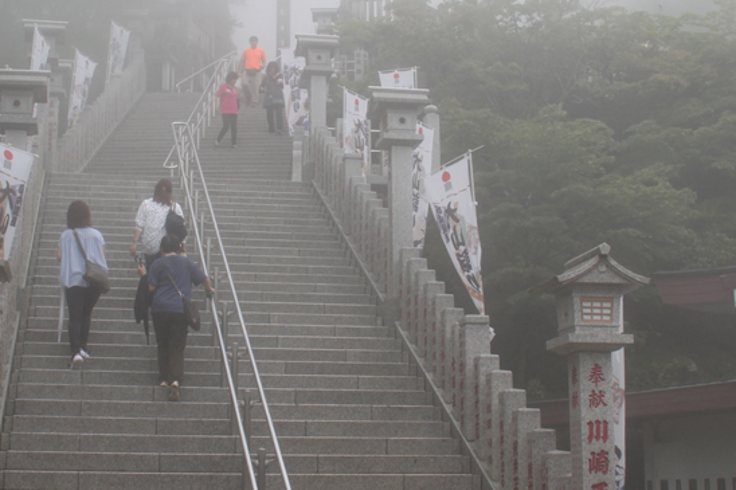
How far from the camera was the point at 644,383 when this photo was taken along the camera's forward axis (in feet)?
61.4

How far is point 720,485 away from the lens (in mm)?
13638

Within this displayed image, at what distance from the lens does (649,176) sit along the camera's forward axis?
60.9ft

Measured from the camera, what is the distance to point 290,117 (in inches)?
784

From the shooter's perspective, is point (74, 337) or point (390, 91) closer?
point (74, 337)

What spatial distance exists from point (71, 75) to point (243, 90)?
19.7 feet

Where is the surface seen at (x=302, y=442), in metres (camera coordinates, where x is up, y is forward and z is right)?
(-1.61, 9.03, -0.54)

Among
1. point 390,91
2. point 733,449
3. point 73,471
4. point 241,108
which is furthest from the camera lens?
point 241,108

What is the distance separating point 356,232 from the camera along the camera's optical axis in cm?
1294

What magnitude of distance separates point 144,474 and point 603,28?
18.9 m

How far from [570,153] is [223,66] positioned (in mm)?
12917

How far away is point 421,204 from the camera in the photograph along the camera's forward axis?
11810mm

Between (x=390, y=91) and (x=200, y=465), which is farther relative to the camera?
(x=390, y=91)

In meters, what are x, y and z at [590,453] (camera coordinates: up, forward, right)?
(-1.30, 7.05, 1.38)

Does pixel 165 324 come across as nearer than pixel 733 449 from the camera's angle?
Yes

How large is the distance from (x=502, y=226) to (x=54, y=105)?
7214 millimetres

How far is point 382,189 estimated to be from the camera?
1735 centimetres

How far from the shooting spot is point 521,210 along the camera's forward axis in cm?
1769

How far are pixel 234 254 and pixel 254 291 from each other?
1162 millimetres

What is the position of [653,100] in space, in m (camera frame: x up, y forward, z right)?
(3.10, 24.06, 6.06)

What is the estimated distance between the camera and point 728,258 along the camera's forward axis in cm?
1953

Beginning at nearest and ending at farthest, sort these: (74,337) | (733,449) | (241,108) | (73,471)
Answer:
(73,471) → (74,337) → (733,449) → (241,108)

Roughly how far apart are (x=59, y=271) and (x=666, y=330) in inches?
509
